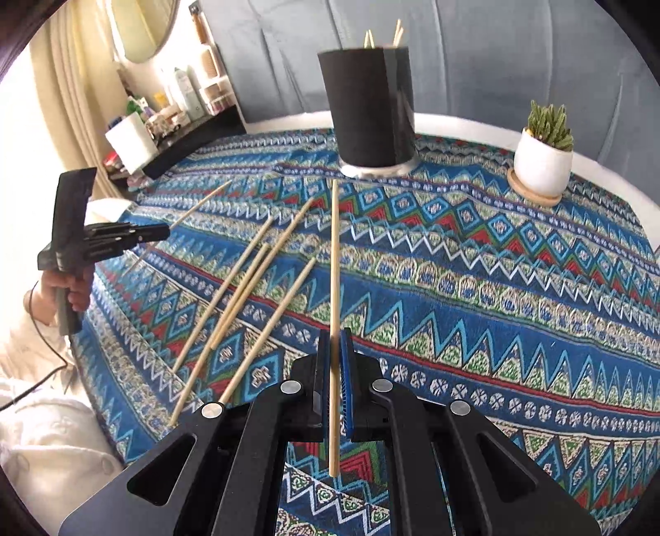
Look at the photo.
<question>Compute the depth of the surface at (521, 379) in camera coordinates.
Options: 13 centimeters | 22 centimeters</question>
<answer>13 centimeters</answer>
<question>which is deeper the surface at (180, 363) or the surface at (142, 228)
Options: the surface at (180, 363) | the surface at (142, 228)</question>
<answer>the surface at (142, 228)</answer>
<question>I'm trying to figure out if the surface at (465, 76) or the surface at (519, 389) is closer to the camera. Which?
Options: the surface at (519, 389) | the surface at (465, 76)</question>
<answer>the surface at (519, 389)</answer>
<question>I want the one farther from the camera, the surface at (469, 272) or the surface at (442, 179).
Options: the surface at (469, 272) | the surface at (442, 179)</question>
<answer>the surface at (442, 179)</answer>
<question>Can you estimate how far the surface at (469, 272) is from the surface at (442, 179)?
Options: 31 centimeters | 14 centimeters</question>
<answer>14 centimeters</answer>
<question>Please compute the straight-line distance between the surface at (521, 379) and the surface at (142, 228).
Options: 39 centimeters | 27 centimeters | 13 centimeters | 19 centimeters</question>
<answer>39 centimeters</answer>
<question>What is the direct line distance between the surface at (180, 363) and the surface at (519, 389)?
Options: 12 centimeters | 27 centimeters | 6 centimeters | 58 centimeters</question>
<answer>27 centimeters</answer>
